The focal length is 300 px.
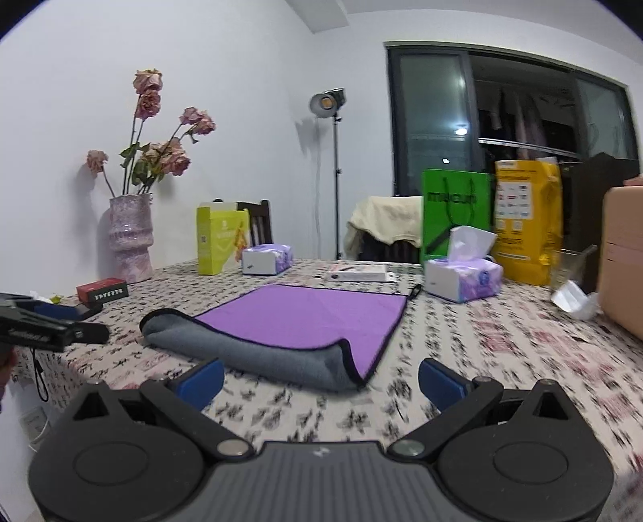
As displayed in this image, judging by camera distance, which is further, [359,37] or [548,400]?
[359,37]

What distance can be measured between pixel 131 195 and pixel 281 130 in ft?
4.15

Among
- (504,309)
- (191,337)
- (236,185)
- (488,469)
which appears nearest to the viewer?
(488,469)

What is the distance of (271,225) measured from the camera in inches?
62.80

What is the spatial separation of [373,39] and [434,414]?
2.61 m

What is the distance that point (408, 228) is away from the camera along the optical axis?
59.77 inches

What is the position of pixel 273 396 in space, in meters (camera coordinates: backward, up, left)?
(-0.244, -0.092, 0.042)

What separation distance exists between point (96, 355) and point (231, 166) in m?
1.14

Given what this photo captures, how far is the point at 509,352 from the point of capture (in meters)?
0.30

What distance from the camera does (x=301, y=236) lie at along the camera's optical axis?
193.5cm

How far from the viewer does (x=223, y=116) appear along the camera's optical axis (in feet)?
3.66

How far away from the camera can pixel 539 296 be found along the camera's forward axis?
0.50 meters

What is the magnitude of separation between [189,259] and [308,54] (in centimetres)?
192.9

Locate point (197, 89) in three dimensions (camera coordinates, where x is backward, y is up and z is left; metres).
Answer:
(-0.925, 0.804, 0.502)

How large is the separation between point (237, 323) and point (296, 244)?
1.50 m

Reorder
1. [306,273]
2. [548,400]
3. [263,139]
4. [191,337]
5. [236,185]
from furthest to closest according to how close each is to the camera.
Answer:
[263,139] > [236,185] > [306,273] > [191,337] > [548,400]

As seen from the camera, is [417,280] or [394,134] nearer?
[417,280]

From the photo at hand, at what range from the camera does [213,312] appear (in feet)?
1.48

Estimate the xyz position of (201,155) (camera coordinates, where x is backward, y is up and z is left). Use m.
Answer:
(-1.033, 0.531, 0.480)

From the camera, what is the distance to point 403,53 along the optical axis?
1775 mm

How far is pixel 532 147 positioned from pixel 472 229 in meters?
2.96

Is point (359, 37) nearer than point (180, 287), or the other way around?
point (180, 287)

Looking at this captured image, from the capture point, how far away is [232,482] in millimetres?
44
